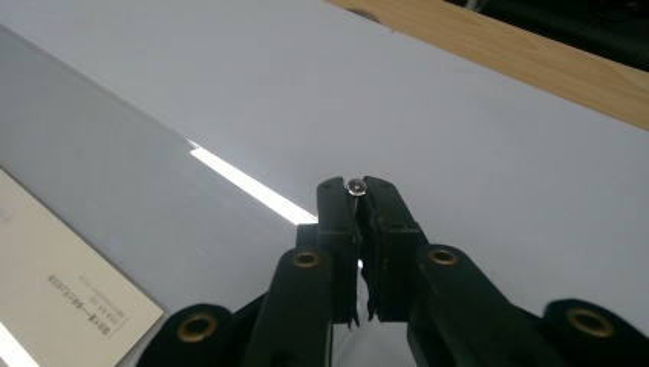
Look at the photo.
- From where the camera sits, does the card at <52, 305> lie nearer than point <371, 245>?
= No.
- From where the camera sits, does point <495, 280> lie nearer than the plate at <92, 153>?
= Yes.
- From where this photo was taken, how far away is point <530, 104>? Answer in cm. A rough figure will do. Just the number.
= 21
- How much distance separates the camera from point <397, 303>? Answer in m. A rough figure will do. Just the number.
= 0.08
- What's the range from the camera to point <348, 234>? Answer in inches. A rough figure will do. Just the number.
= 3
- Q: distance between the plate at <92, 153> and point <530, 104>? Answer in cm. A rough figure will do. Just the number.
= 27
